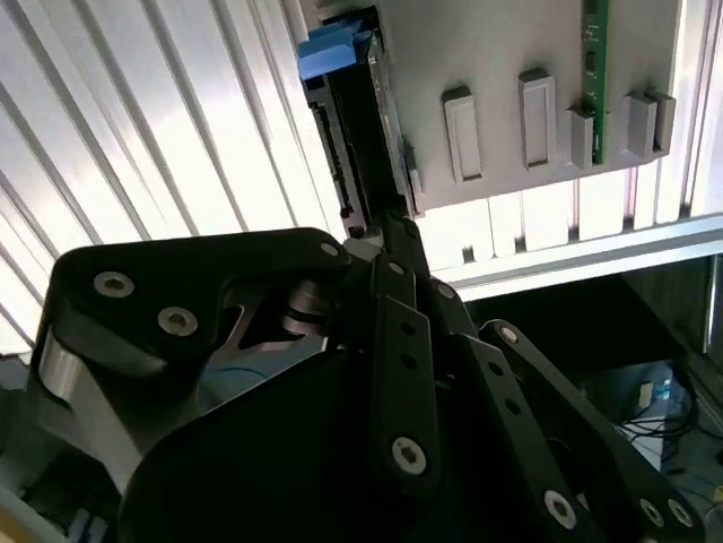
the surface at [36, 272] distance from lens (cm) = 36.3
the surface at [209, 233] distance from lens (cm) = 34.5
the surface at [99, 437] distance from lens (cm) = 7.3
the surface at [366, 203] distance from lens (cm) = 15.7
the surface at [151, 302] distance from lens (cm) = 7.6
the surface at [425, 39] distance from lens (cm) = 26.0
